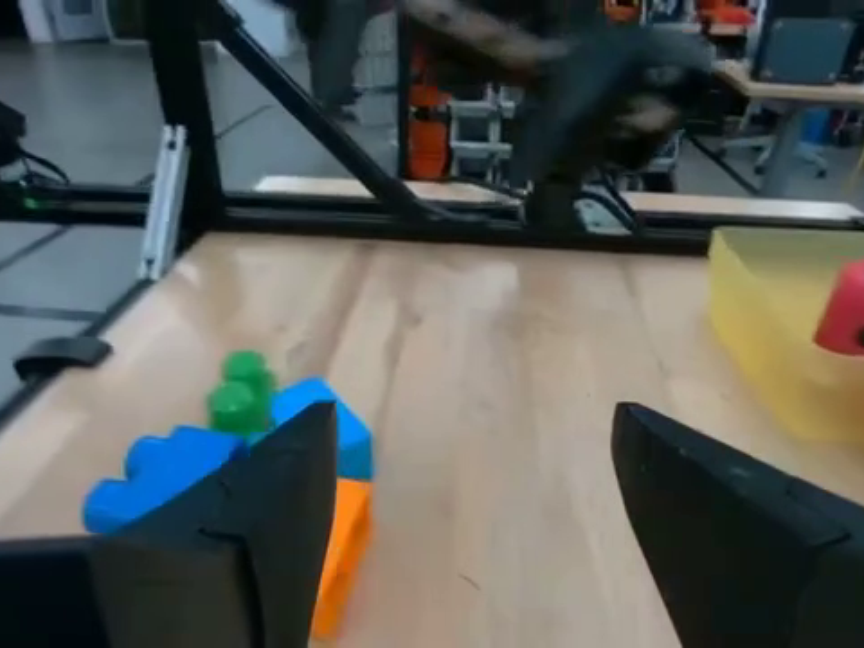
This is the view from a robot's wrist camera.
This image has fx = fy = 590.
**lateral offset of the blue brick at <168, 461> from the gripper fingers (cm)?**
14.0 cm left

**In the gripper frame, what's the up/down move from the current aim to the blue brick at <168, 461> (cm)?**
10.9 cm down

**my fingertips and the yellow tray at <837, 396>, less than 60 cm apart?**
yes

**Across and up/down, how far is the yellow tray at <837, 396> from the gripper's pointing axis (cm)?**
22.6 cm right, 9.9 cm down

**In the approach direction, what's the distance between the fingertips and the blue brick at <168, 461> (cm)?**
about 15.3 cm

